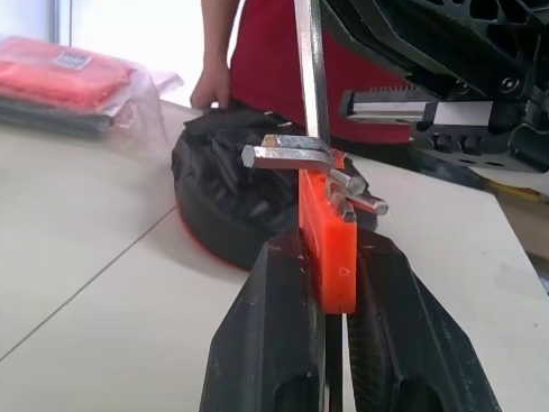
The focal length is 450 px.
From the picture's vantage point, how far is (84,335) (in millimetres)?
270

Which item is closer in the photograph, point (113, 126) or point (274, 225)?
point (274, 225)

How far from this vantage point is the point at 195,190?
372 mm

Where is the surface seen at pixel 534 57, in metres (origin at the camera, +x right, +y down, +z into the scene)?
(0.066, -0.037, 0.110)

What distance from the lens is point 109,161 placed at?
1.602ft

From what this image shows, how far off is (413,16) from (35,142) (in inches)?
19.32

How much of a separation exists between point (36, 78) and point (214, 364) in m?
0.530

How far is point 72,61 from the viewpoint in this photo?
0.567 m

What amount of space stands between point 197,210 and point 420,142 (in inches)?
10.20

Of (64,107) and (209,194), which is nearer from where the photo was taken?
(209,194)

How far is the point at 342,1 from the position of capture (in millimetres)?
93

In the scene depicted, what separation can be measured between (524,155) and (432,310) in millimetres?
72

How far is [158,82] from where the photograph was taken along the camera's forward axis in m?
0.643

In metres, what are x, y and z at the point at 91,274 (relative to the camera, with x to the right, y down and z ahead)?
(-0.132, 0.049, 0.321)

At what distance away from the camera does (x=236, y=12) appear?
2.618ft

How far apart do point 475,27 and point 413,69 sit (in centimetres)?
2.5

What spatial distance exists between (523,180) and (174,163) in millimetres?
345

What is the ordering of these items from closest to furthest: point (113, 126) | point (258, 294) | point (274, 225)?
point (258, 294) < point (274, 225) < point (113, 126)

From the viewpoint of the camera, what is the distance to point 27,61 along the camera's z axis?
1.712 ft

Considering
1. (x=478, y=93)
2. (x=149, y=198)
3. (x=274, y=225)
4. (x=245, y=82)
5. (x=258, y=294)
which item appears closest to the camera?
(x=258, y=294)

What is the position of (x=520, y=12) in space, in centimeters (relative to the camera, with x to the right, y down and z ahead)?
(5.9, -4.7, 10.5)

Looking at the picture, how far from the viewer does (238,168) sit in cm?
37.3

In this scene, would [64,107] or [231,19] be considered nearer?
[64,107]
